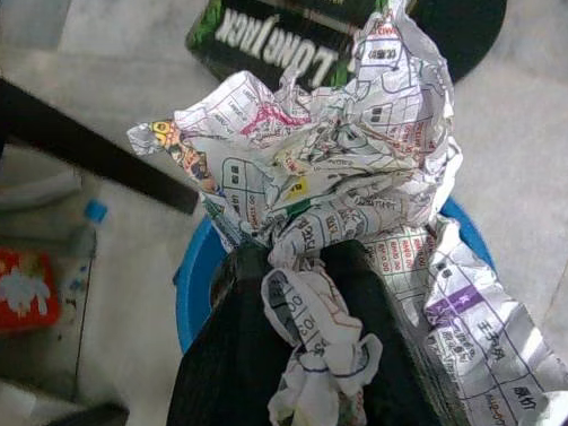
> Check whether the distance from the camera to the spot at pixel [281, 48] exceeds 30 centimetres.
Yes.
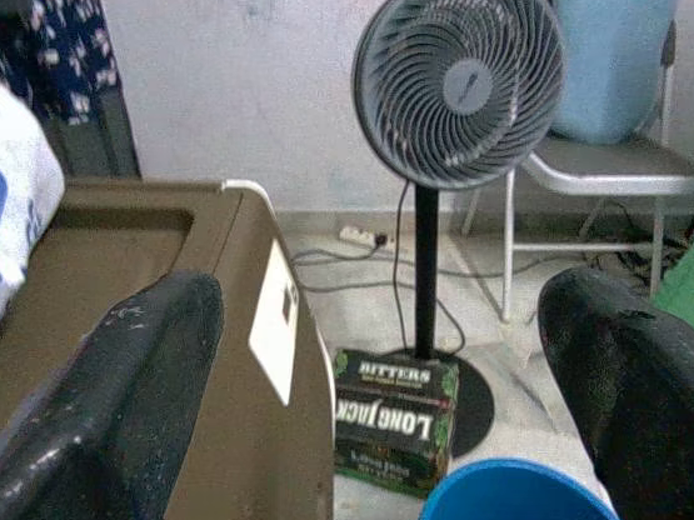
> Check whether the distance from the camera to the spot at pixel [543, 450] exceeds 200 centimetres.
No.
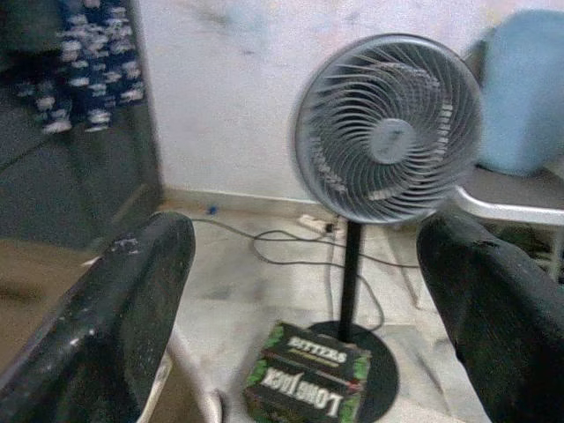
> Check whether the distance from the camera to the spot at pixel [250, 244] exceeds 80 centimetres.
Yes.
